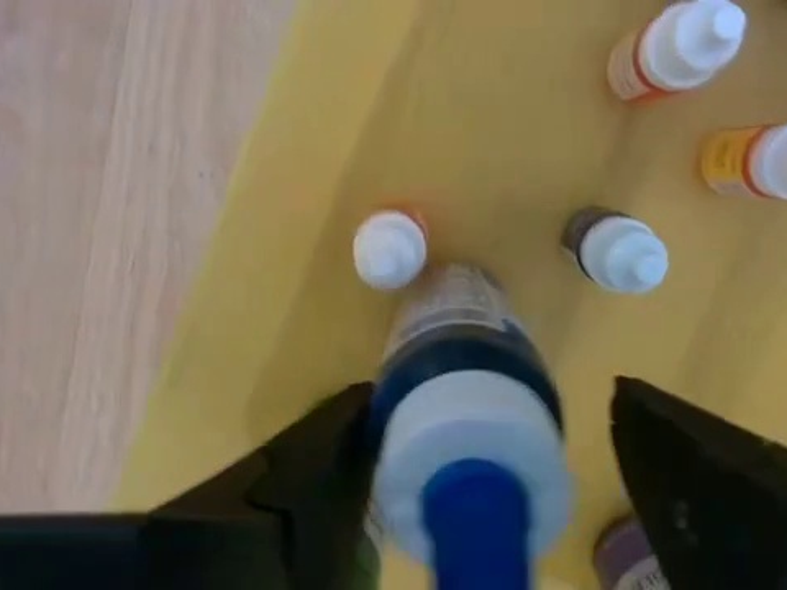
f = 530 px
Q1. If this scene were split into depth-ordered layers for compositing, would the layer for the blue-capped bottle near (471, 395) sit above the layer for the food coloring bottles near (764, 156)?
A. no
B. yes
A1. B

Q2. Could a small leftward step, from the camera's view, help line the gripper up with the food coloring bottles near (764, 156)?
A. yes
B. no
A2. B

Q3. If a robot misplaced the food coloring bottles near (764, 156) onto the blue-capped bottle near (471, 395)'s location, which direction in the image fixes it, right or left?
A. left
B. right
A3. B

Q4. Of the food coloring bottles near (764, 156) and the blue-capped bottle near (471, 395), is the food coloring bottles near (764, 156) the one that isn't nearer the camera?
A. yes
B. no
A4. A

